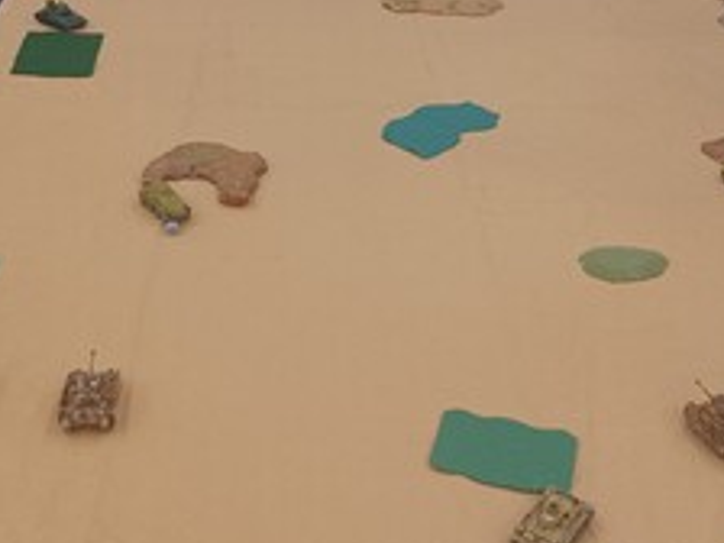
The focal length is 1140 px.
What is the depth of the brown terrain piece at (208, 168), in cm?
181.6
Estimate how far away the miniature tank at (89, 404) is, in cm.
137.3
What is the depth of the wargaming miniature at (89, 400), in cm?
137.3
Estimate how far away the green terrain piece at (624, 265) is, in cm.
163.9
